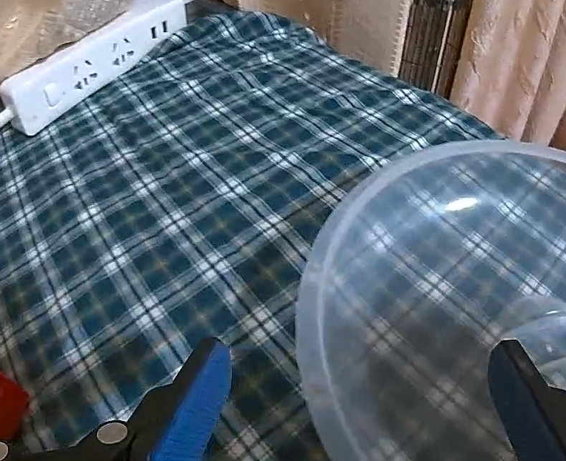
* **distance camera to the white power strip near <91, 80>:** 32.9 cm
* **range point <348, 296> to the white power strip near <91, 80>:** 27.9 cm
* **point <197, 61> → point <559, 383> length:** 35.4 cm
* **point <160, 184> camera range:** 25.6 cm
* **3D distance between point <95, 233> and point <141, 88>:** 15.0 cm
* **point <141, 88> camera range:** 32.9 cm
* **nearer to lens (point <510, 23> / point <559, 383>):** point <559, 383>
